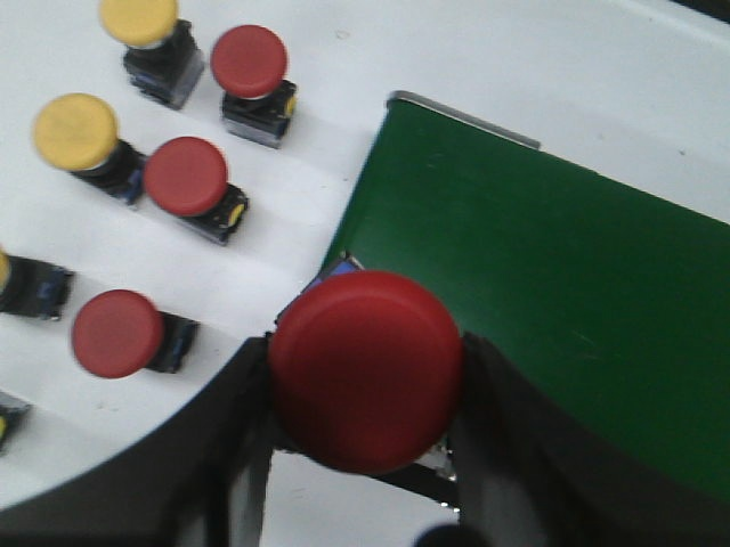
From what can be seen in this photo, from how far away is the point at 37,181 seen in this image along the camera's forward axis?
12.94 inches

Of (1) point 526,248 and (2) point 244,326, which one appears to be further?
(2) point 244,326

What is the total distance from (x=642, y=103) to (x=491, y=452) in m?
0.34

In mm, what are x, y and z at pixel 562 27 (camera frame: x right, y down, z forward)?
(132, -148, 379)

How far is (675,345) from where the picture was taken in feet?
0.88

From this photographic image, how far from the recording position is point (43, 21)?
0.35 metres

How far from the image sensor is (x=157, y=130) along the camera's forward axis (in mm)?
342

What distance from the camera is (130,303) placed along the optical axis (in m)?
0.25

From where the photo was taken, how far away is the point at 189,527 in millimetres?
64

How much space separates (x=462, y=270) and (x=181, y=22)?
0.672ft

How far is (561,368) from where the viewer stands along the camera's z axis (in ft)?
0.86

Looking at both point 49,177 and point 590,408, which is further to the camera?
point 49,177

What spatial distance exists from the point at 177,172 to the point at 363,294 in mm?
178

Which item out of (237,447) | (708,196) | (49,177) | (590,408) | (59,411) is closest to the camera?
(237,447)

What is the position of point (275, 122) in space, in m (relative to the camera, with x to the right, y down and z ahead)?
(-0.050, -0.070, 0.311)

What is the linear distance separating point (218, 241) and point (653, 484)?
0.27 meters

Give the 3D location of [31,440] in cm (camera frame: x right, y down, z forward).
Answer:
(-17.8, 10.3, 30.0)

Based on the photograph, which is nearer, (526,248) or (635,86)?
(526,248)

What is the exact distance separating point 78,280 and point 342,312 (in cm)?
26.2

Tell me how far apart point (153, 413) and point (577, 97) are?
1.060 ft

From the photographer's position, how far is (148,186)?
10.20 inches

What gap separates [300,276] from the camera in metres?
0.33

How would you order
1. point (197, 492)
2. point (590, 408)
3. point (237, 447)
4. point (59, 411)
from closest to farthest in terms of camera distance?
point (197, 492)
point (237, 447)
point (590, 408)
point (59, 411)
